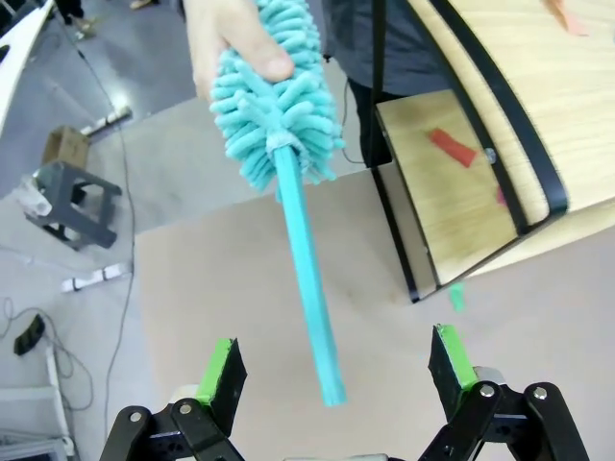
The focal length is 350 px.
depth at point (491,403): 0.08 metres
point (179,216) z distance from camera: 1.54 metres
closest to lens, point (56,356) or point (198,428): point (198,428)
farthest of point (340,166) and point (562,321): point (340,166)
depth reading for point (145,348): 1.38 metres
